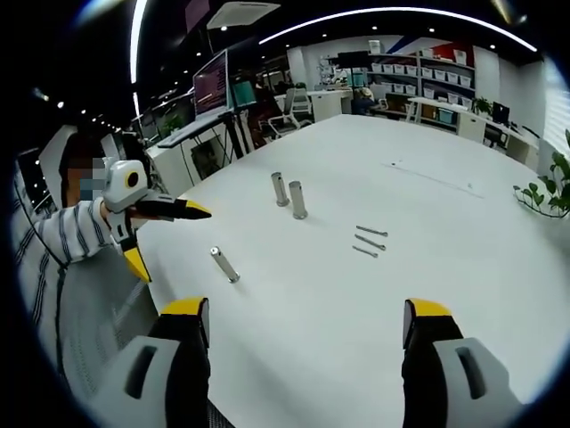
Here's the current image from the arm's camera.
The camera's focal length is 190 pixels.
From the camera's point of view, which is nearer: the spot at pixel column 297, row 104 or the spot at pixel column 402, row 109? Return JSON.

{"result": "spot at pixel column 297, row 104"}

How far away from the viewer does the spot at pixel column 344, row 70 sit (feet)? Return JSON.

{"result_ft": 10.2}

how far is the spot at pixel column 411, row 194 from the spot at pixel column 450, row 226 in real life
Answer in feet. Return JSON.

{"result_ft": 0.4}

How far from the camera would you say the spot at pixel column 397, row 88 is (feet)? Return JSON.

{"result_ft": 11.3}

